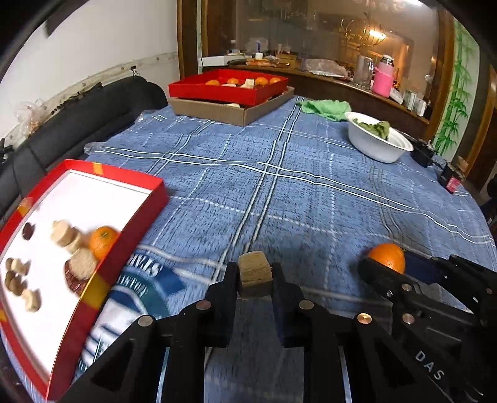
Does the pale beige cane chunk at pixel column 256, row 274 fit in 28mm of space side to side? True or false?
true
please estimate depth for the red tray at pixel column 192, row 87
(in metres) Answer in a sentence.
The estimated depth of the red tray at pixel column 192, row 87 from the camera is 0.335m.
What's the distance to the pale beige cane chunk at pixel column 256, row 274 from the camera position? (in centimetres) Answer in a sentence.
In this image, the depth of the pale beige cane chunk at pixel column 256, row 274 is roughly 10.4cm.
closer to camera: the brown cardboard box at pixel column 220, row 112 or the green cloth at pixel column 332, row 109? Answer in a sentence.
Of the green cloth at pixel column 332, row 109 and the brown cardboard box at pixel column 220, row 112, the one nearer the lens is the brown cardboard box.
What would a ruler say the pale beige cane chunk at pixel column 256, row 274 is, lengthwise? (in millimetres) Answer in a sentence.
Tip to tip, the pale beige cane chunk at pixel column 256, row 274 measures about 28mm.
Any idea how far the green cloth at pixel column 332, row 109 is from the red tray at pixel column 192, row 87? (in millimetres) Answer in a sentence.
The distance separating the green cloth at pixel column 332, row 109 and the red tray at pixel column 192, row 87 is roughly 348mm.
